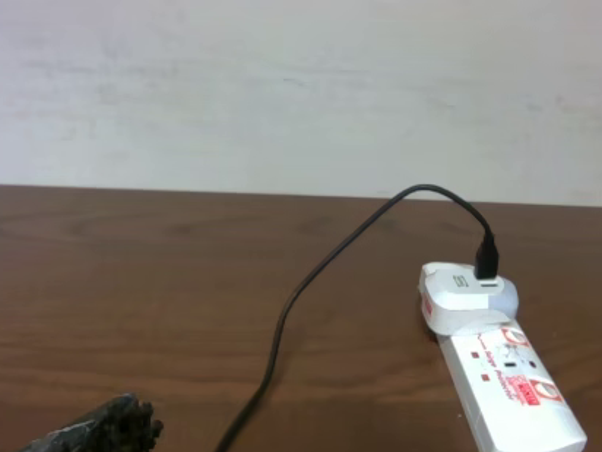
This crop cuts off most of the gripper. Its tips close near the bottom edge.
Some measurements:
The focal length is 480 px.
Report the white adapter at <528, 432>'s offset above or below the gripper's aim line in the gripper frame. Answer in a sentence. Move 13.8 centimetres down.
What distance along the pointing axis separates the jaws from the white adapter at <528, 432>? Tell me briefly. Approx. 14.3 centimetres.
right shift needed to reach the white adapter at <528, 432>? Yes
